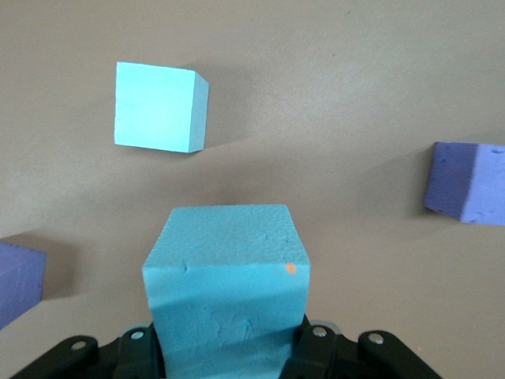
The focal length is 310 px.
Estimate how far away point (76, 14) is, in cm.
27.9
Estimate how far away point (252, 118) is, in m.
0.285
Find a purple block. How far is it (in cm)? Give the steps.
Pixel: (465, 191)
Opposite edges: (464, 222), (468, 143)
Apparent span = sqrt((468 - 464)^2 + (222 - 143)^2) = 79 px
Actual span: about 6.1 cm
Distance = focal length * actual span / apparent span = 310 * 6.1 / 79 = 23.9 cm
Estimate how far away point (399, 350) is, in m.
0.100
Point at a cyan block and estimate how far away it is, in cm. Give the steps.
Pixel: (226, 268)
Opposite edges: (146, 291), (307, 291)
Apparent span = 307 - 146 = 161 px
Actual span: about 5.7 cm
Distance = focal length * actual span / apparent span = 310 * 5.7 / 161 = 11.0 cm
